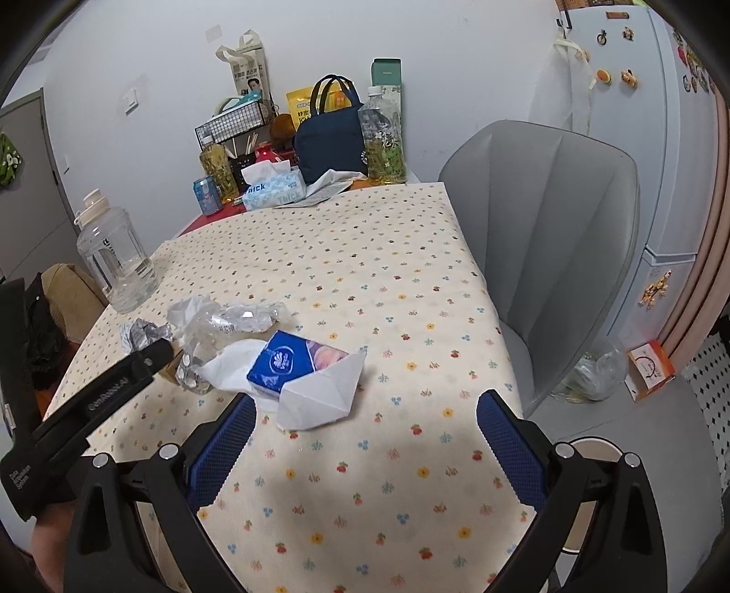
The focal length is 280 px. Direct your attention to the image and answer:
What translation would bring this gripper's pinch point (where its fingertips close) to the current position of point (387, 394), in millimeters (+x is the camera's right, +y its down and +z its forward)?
(16, 26, 80)

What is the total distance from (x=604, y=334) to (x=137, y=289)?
1429 millimetres

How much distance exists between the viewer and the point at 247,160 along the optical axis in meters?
0.759

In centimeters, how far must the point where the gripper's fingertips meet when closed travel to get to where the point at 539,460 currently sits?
8.4

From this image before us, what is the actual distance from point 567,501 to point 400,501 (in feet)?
0.426

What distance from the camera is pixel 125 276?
35.8 cm

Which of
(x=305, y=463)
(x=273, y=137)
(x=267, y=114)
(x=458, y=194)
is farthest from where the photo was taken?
(x=273, y=137)

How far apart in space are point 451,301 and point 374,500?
198 mm

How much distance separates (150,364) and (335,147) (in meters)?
0.634

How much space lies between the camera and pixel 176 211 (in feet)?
3.316

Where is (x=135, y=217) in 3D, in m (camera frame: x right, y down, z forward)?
(-1.161, -0.482, 0.999)

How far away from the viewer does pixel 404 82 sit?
0.720 meters

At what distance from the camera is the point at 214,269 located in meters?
0.411

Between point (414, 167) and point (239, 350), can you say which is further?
point (414, 167)

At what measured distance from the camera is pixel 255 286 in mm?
349

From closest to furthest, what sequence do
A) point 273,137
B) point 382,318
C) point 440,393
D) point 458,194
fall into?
point 440,393, point 382,318, point 458,194, point 273,137

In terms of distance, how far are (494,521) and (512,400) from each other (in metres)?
0.094

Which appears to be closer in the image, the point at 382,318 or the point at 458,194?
the point at 382,318

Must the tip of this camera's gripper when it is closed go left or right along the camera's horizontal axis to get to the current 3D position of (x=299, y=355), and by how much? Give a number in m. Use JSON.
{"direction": "left", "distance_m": 0.053}

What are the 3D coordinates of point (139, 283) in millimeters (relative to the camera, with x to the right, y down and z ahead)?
(-405, -51, 381)

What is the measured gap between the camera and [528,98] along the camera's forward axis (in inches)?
27.26

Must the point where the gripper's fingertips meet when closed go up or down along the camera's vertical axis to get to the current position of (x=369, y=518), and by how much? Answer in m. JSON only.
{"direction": "down", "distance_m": 0.092}

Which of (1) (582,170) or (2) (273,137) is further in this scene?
(2) (273,137)

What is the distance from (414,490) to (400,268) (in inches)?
9.60

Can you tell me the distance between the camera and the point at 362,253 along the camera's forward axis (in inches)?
14.46

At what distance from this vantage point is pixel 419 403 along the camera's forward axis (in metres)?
0.198

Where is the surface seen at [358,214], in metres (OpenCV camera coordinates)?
(-0.011, -0.170, 0.466)
